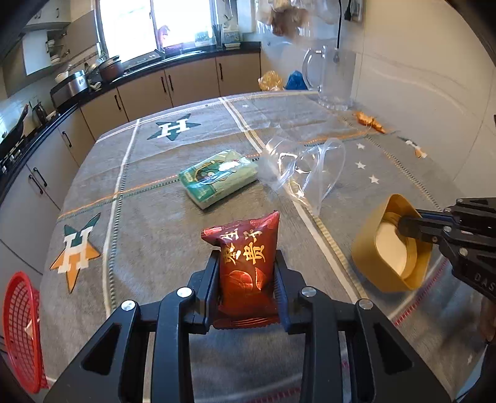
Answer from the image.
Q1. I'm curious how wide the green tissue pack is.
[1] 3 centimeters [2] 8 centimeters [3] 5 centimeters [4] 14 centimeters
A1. [2] 8 centimeters

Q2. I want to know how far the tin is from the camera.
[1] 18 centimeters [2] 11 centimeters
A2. [2] 11 centimeters

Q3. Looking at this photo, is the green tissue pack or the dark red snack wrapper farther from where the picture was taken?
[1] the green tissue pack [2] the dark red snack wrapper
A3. [1] the green tissue pack

